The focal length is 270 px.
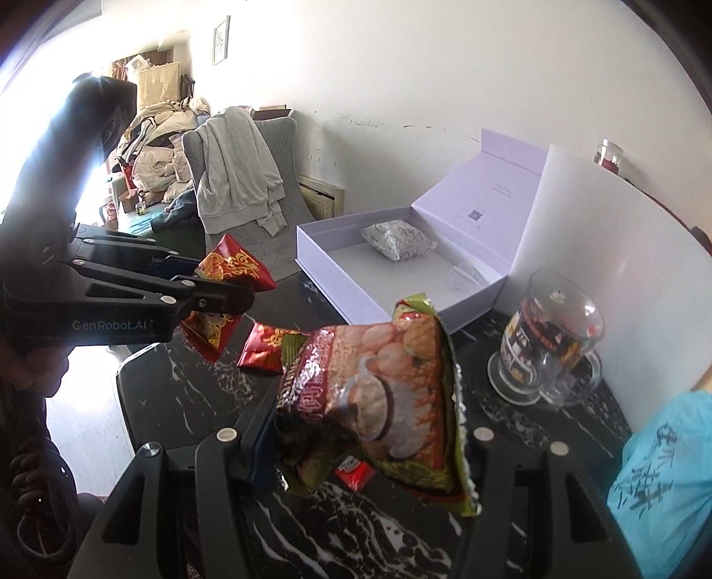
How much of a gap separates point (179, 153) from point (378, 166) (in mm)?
1597

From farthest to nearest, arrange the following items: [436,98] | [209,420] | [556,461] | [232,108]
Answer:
[232,108], [436,98], [209,420], [556,461]

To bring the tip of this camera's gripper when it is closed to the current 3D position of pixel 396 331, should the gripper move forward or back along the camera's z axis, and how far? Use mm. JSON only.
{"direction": "back", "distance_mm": 48}

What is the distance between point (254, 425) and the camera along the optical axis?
7.7 centimetres

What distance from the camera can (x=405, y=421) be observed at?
0.216 feet

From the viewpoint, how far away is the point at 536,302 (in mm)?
191

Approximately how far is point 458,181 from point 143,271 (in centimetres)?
49.9

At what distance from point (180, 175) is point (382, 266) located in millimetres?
1813

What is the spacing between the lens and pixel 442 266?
423 millimetres

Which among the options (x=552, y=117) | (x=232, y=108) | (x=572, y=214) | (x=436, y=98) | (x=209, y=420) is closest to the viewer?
(x=209, y=420)

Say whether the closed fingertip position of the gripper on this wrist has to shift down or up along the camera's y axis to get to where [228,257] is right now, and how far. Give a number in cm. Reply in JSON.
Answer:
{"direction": "up", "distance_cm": 6.9}

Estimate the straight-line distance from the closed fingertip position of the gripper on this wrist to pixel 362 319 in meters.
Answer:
0.160

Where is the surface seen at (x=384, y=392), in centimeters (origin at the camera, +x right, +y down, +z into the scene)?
(0.8, 2.2, 7.0)

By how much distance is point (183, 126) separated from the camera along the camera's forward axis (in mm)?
1489

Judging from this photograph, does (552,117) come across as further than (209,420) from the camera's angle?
Yes

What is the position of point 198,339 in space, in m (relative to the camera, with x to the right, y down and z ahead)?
(-0.098, 0.019, 0.152)

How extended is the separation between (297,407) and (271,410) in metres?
0.016

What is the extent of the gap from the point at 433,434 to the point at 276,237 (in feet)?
3.122

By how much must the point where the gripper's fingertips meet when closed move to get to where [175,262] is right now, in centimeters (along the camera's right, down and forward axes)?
(-11.5, -6.6, 1.8)

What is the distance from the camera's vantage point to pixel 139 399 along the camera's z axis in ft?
0.688

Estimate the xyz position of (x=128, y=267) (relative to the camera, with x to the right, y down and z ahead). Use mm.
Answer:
(-142, -26, 128)

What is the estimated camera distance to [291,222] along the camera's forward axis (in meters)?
0.966

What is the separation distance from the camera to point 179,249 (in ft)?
2.633

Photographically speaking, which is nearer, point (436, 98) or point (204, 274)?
point (204, 274)

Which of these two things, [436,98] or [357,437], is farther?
[436,98]

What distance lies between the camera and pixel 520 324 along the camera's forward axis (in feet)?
0.706

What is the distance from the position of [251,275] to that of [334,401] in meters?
0.114
